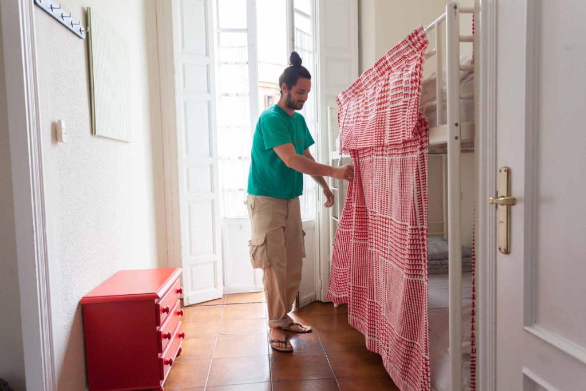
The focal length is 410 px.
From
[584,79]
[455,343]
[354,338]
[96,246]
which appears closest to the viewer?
[584,79]

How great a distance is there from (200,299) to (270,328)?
1.11 metres

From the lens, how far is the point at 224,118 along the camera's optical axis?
362 cm

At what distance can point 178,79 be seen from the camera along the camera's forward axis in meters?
3.30

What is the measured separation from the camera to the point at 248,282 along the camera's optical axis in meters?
3.72

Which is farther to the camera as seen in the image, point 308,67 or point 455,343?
point 308,67

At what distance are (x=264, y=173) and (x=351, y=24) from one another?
159cm

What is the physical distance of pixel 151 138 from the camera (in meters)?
3.24

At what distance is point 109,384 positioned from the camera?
1.86 metres

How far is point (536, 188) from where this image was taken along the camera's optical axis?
1.02 metres

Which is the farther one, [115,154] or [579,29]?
[115,154]

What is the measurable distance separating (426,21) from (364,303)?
2192 millimetres

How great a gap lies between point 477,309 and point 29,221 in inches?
62.5

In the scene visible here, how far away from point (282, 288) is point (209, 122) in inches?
64.7

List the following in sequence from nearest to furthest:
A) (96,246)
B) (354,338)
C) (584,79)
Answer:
(584,79) → (96,246) → (354,338)

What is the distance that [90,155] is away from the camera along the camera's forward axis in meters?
2.01

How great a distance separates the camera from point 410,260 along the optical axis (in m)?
1.60

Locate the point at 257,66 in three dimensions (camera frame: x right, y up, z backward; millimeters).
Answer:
(-307, 1124, -3549)

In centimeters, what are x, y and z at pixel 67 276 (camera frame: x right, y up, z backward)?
(-96, -34, -173)

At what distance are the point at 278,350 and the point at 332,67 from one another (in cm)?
212

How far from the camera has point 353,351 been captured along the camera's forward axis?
238 centimetres

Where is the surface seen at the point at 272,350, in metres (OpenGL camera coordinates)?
(-0.12, -0.93, -2.45)

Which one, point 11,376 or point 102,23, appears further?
point 102,23
